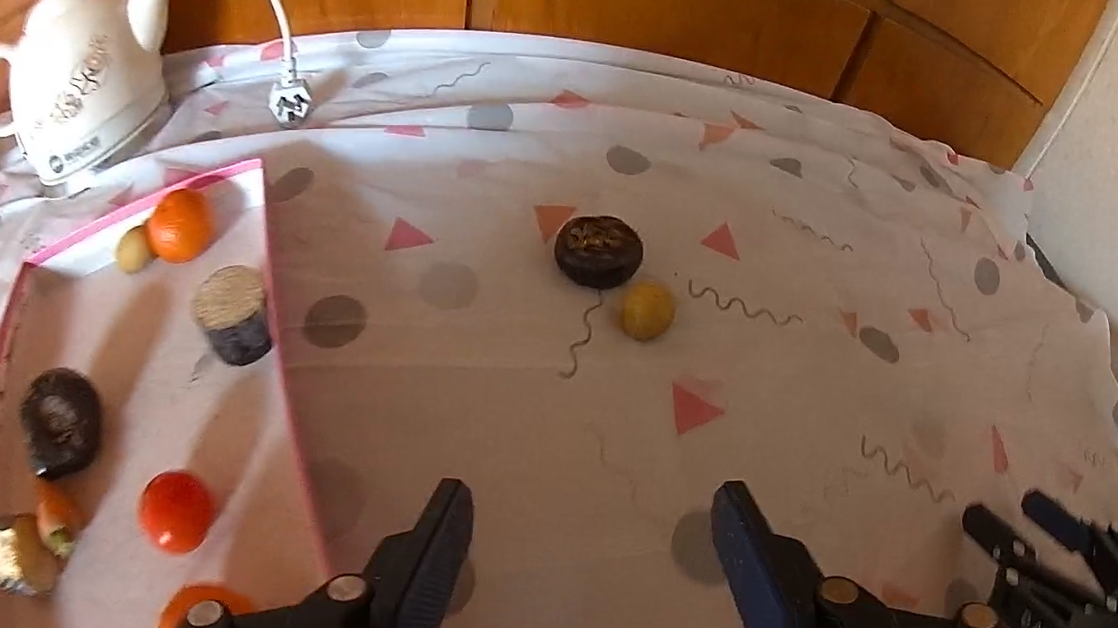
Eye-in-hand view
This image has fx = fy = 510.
- the pink-rimmed tray near (240, 420) → the small yellow fruit near (649, 310) length: 18.6 centimeters
- depth to the red tomato: 12.3 centimeters
- the small yellow fruit near (649, 310) width across: 2.6 centimeters
- the small yellow fruit near (649, 310) distance from lens: 23.3 centimeters
- the dark brown round fruit near (597, 250) vs the pink-rimmed tray closest: the pink-rimmed tray
